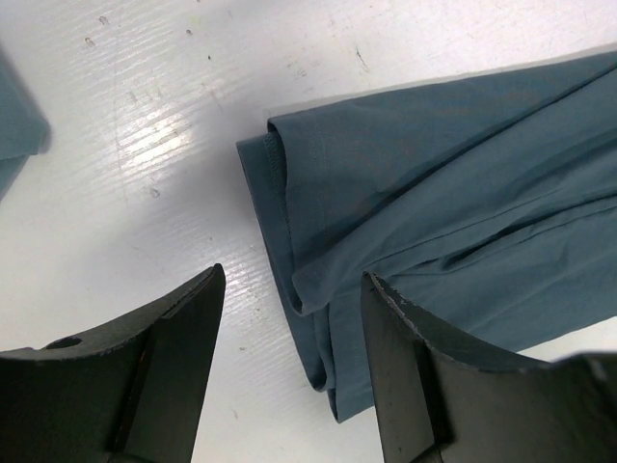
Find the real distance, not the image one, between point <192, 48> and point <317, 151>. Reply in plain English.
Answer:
Roughly 8.6 cm in a straight line.
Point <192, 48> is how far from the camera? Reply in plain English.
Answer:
About 20.0 cm.
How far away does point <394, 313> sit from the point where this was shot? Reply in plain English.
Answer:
Roughly 9.9 cm from the viewpoint.
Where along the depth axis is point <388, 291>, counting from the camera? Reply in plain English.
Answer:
Depth: 12.0 cm.
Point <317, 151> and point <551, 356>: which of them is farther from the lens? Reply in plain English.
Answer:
Point <551, 356>, by depth.
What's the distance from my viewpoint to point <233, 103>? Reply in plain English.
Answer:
21.2 cm.
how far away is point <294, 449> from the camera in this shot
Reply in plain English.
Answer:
It's roughly 28.5 cm from the lens.
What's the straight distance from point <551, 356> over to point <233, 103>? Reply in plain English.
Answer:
Just about 33.1 cm.
